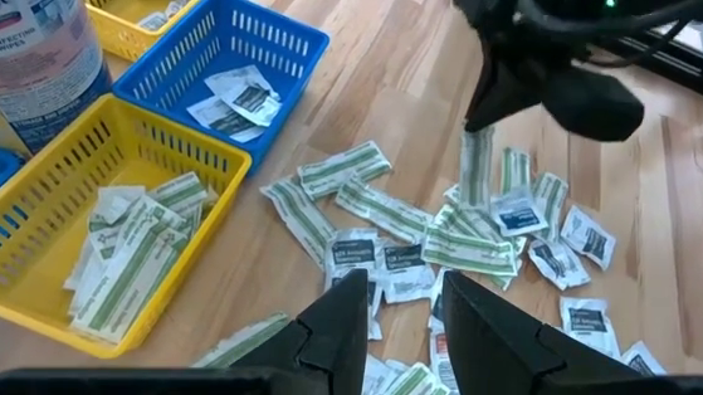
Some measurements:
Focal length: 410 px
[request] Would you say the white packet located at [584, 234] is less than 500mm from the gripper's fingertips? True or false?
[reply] True
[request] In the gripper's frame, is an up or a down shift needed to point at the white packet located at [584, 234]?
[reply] Down
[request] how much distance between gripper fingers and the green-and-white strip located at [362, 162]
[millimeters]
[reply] 279mm
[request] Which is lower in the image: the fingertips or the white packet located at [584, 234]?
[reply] The fingertips
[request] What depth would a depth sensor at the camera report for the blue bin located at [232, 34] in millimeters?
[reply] 386mm
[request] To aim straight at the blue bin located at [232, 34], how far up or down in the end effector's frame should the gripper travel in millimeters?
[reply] 94mm up
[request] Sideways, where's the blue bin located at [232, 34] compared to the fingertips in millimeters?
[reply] 145mm to the left
